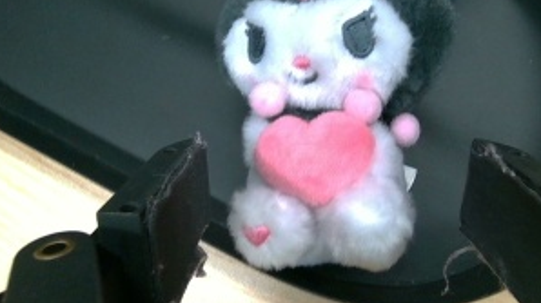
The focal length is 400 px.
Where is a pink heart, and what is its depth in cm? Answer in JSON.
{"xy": [314, 155], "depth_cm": 9.9}
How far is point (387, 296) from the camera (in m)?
0.136
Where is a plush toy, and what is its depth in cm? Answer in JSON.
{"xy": [334, 28], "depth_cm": 10.7}
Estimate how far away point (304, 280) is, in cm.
13.3
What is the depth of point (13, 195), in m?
0.159
